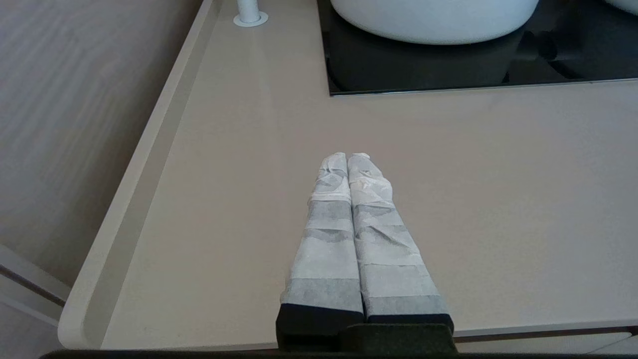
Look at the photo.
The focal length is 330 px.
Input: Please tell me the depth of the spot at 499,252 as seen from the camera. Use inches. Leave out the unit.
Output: 10.0
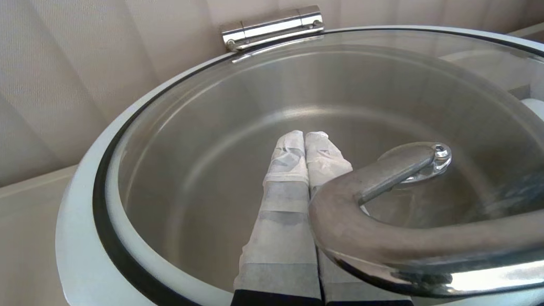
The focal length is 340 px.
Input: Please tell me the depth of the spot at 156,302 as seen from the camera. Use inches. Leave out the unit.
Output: 4.9
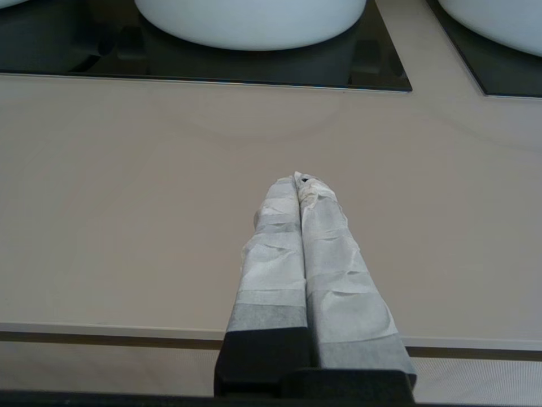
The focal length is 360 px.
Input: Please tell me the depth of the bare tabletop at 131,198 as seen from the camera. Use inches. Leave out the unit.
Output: 9.8
